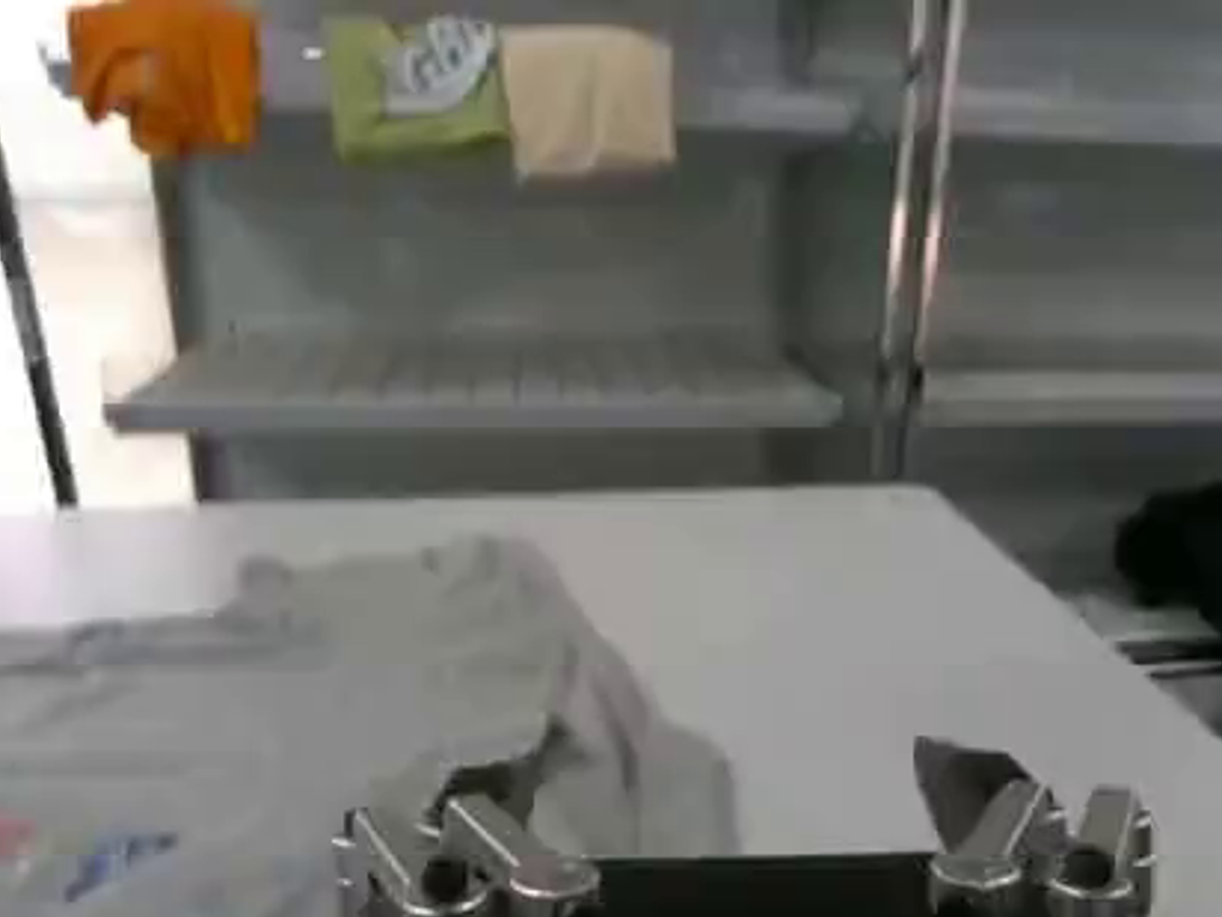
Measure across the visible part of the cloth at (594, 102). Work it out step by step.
Physical size ≈ 18.6 cm
Endpoints: (508, 102), (671, 102)
Apparent size = 671 - 508 = 163 px
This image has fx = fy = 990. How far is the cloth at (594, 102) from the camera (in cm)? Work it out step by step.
Distance from the camera = focal length · physical size / apparent size = 990 · 18.6 / 163 = 113.0 cm
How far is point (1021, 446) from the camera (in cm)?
176.5
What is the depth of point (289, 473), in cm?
157.0
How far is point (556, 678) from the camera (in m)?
0.480
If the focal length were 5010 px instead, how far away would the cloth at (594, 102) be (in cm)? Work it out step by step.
Distance from the camera = focal length · physical size / apparent size = 5010 · 18.6 / 163 = 571.7 cm
